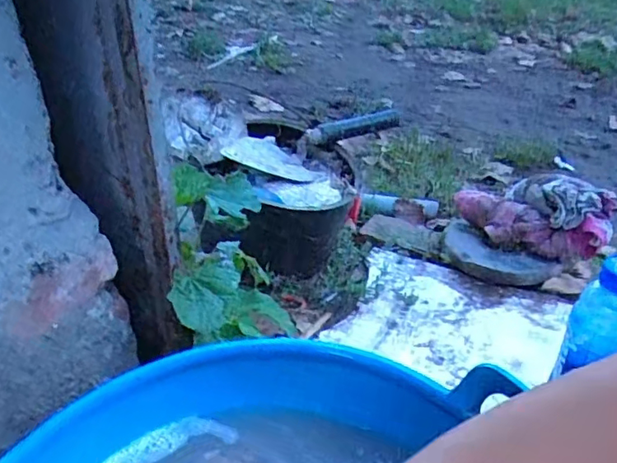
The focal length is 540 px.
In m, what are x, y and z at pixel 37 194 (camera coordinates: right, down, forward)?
(-0.196, -0.027, 0.408)

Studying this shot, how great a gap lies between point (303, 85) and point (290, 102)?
0.139 m

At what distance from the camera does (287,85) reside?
1.980 metres

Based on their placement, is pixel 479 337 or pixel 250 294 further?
pixel 479 337

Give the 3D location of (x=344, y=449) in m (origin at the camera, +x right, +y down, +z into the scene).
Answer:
(0.031, 0.183, 0.458)

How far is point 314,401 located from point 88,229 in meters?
0.239

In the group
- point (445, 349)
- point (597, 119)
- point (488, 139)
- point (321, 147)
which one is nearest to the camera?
point (445, 349)

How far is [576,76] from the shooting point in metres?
2.121

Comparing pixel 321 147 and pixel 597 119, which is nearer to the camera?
pixel 321 147

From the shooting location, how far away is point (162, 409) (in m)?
0.472

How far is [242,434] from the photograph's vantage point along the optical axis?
1.535 ft

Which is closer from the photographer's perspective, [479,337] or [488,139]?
[479,337]

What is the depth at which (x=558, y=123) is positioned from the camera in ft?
5.546

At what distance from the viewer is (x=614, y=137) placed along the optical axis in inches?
63.91

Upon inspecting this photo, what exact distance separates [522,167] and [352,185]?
30.20 inches

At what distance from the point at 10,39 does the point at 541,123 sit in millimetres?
1603

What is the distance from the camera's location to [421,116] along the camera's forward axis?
5.612 ft

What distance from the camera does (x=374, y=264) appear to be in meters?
0.924

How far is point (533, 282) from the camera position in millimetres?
859

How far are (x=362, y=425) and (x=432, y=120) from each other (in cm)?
137.6

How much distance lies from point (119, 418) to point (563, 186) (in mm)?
728

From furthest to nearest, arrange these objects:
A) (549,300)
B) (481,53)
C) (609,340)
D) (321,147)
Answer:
(481,53)
(321,147)
(549,300)
(609,340)

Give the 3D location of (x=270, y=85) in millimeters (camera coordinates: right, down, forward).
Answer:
(-135, -526, 1972)
